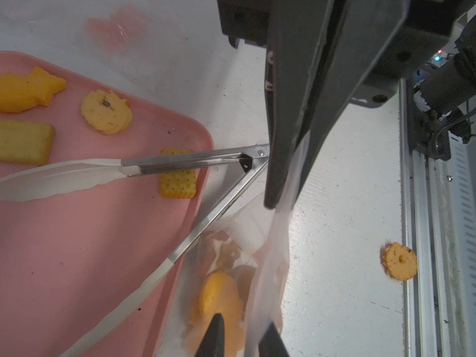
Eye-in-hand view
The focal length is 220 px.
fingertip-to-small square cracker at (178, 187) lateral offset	Left by 2.0 inches.
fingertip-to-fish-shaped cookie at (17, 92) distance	9.9 inches.
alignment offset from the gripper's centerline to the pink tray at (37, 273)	Left by 5.9 inches, then down by 1.5 inches.
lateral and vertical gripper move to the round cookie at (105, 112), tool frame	Left by 4.8 inches, then up by 2.4 inches.
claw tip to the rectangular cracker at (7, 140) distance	9.0 inches.
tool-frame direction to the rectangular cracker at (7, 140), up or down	Up.
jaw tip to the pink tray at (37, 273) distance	6.6 inches.
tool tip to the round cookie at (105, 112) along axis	6.2 inches.
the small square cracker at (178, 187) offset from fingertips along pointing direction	4.9 inches.
